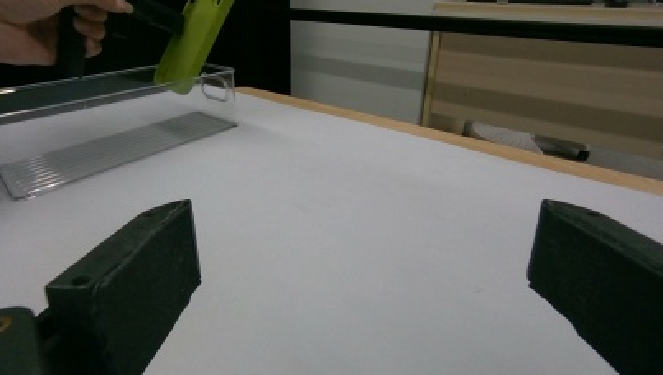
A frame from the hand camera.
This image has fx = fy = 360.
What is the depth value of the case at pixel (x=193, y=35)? Around 17.0 in
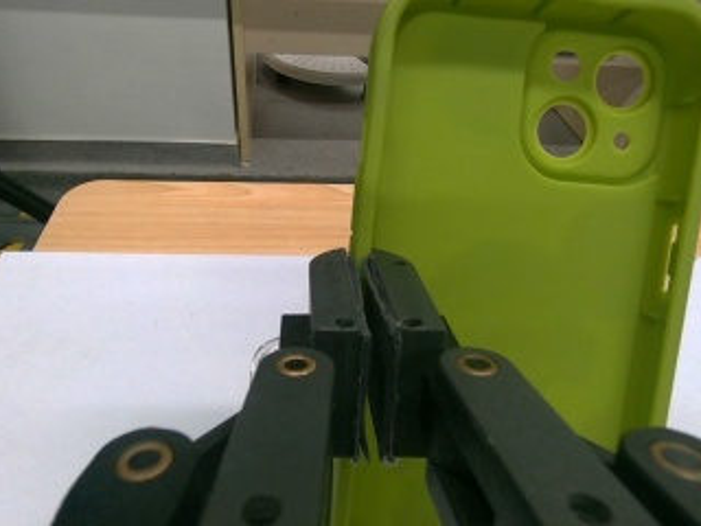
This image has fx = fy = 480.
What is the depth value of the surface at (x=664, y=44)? Around 5.7 in
